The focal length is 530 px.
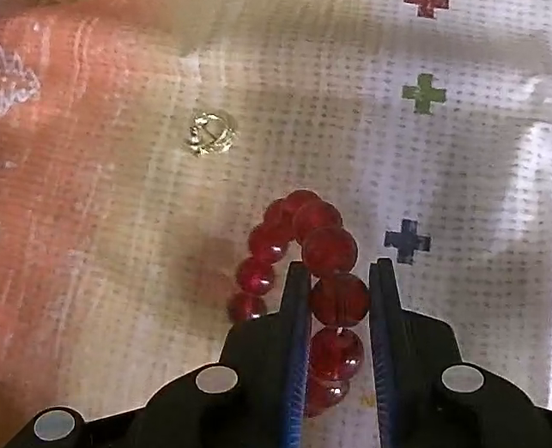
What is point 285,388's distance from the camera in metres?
0.084

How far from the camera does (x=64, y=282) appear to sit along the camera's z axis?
19.5 centimetres

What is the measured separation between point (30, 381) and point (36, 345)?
0.015 metres

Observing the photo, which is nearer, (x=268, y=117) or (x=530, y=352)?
(x=530, y=352)

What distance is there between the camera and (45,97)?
220 mm

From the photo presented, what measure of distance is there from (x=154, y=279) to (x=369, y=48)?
12.2 centimetres

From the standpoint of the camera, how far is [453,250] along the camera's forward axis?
0.176 meters

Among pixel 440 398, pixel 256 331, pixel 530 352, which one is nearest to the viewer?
pixel 440 398

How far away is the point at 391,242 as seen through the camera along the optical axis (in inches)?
7.16

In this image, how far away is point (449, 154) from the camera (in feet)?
0.606

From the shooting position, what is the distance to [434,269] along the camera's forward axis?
0.176 m

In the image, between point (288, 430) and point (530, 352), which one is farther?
point (530, 352)

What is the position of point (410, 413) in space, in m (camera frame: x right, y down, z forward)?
(0.020, 0.030, 0.078)

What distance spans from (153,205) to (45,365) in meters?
0.076

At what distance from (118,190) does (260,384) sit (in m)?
0.138

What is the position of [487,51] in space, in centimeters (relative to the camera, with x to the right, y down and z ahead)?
(8.6, -7.0, 19.5)

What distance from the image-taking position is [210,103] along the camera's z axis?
0.208 metres
